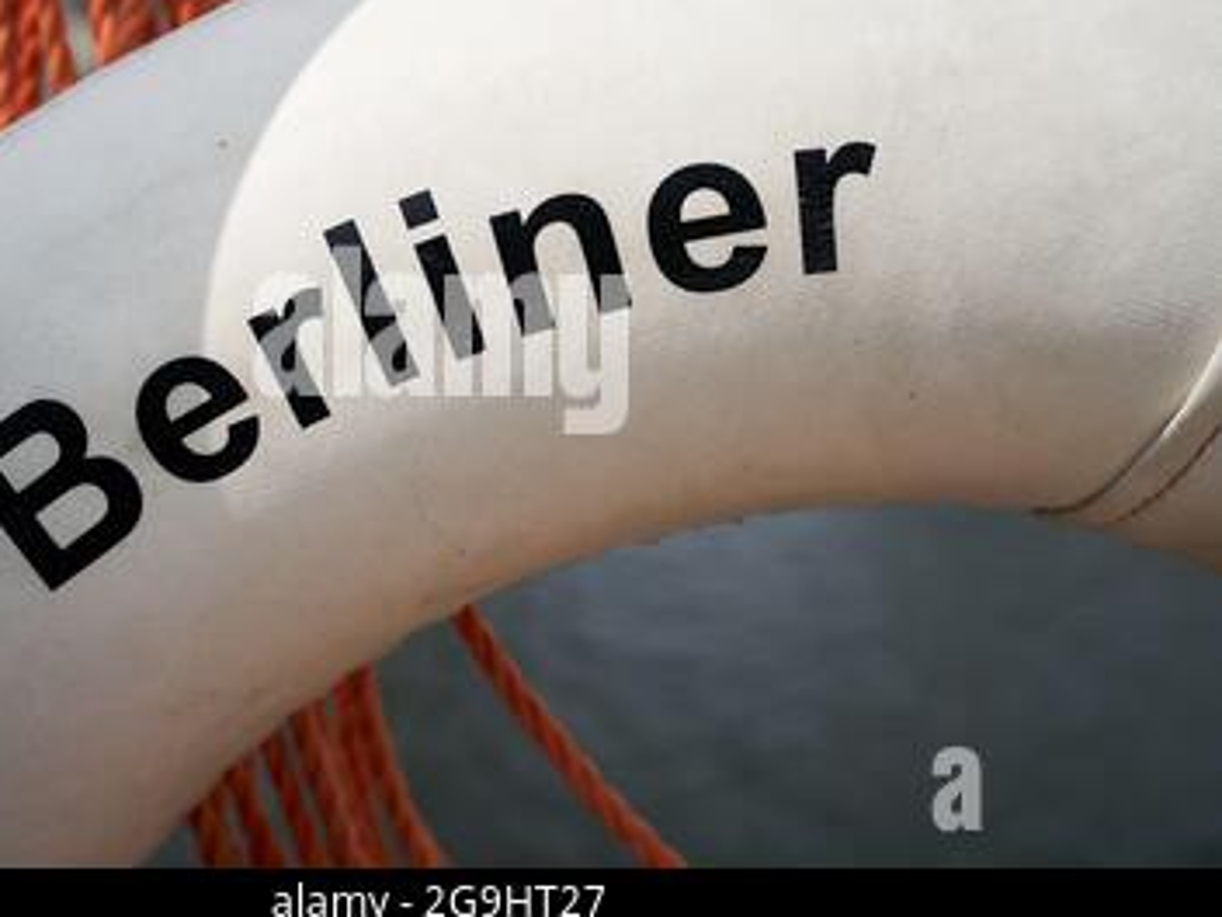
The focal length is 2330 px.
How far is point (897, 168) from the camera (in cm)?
51.4
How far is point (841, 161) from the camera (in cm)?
51.4
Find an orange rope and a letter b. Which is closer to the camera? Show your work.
Orange rope: pixel (560, 745), depth: about 65.8 cm
Letter b: pixel (50, 491), depth: about 52.3 cm
Compare the depths: 52.3 < 65.8
Closer to the camera: letter b
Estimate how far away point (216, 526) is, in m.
0.526
